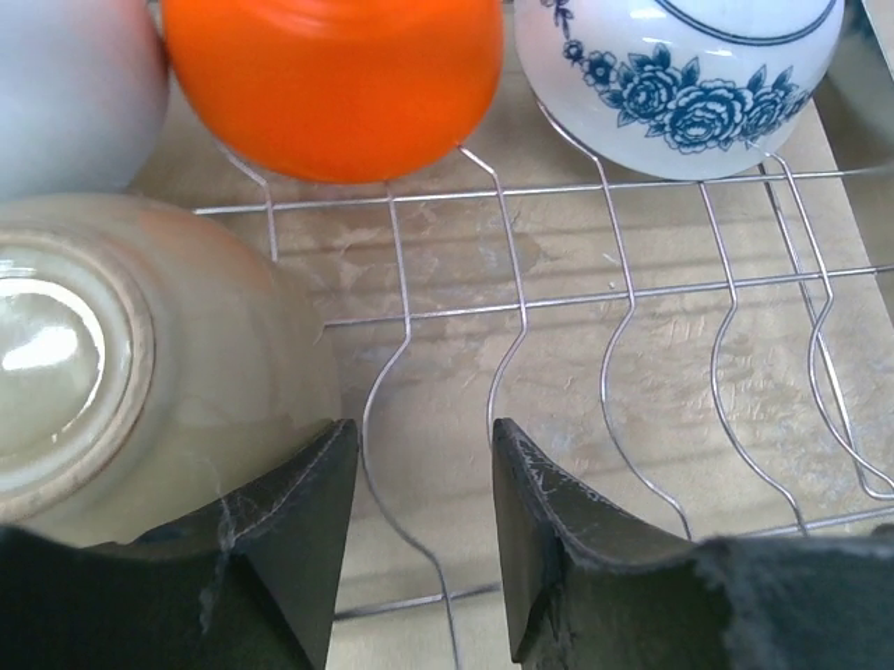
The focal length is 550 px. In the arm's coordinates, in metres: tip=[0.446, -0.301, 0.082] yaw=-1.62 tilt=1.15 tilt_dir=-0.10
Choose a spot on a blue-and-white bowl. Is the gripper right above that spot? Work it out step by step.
Blue-and-white bowl: pixel (671, 70)
Spot straight below the gripper: (409, 454)
Offset right in the image: about 0.072 m
Offset up in the image: about 0.108 m
Image right, in the arm's axes = (cos(yaw), sin(yaw)) = (cos(-1.62), sin(-1.62)) = (-0.049, -0.999)
Image up, in the arm's axes = (-sin(yaw), cos(yaw)) = (0.999, -0.049)
Move = offset right * image right + offset up * image up = 0.072 * (-0.049, -0.999) + 0.108 * (0.999, -0.049) = (0.104, -0.077) m
Target = tip + move = (0.446, -0.301) + (0.104, -0.077) = (0.550, -0.378) m
Distance to move = sqrt(0.104^2 + (-0.077)^2) = 0.129 m
Lined up (within 0.02 m)? 0.129 >= 0.02, so no
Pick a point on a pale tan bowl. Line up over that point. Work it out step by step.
Pale tan bowl: pixel (84, 377)
Spot straight below the gripper: (409, 454)
Offset right in the image: about -0.068 m
Offset up in the image: about 0.003 m
Image right, in the arm's axes = (cos(yaw), sin(yaw)) = (cos(-1.62), sin(-1.62)) = (-0.049, -0.999)
Image up, in the arm's axes = (-sin(yaw), cos(yaw)) = (0.999, -0.049)
Move = offset right * image right + offset up * image up = -0.068 * (-0.049, -0.999) + 0.003 * (0.999, -0.049) = (0.006, 0.068) m
Target = tip + move = (0.446, -0.301) + (0.006, 0.068) = (0.452, -0.233) m
Distance to move = sqrt(0.006^2 + 0.068^2) = 0.068 m
Lined up before moving (within 0.02 m)? 0.068 >= 0.02, so no
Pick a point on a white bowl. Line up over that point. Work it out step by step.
White bowl: pixel (70, 84)
Spot straight below the gripper: (409, 454)
Offset right in the image: about -0.096 m
Offset up in the image: about 0.085 m
Image right, in the arm's axes = (cos(yaw), sin(yaw)) = (cos(-1.62), sin(-1.62)) = (-0.049, -0.999)
Image up, in the arm's axes = (-sin(yaw), cos(yaw)) = (0.999, -0.049)
Move = offset right * image right + offset up * image up = -0.096 * (-0.049, -0.999) + 0.085 * (0.999, -0.049) = (0.090, 0.092) m
Target = tip + move = (0.446, -0.301) + (0.090, 0.092) = (0.536, -0.209) m
Distance to move = sqrt(0.090^2 + 0.092^2) = 0.129 m
Lined up before moving (within 0.02 m)? 0.129 >= 0.02, so no
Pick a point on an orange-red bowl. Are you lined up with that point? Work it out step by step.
Orange-red bowl: pixel (335, 70)
Spot straight below the gripper: (409, 454)
Offset right in the image: about -0.029 m
Offset up in the image: about 0.096 m
Image right, in the arm's axes = (cos(yaw), sin(yaw)) = (cos(-1.62), sin(-1.62)) = (-0.049, -0.999)
Image up, in the arm's axes = (-sin(yaw), cos(yaw)) = (0.999, -0.049)
Move = offset right * image right + offset up * image up = -0.029 * (-0.049, -0.999) + 0.096 * (0.999, -0.049) = (0.097, 0.024) m
Target = tip + move = (0.446, -0.301) + (0.097, 0.024) = (0.543, -0.277) m
Distance to move = sqrt(0.097^2 + 0.024^2) = 0.100 m
Lined up (within 0.02 m)? 0.100 >= 0.02, so no
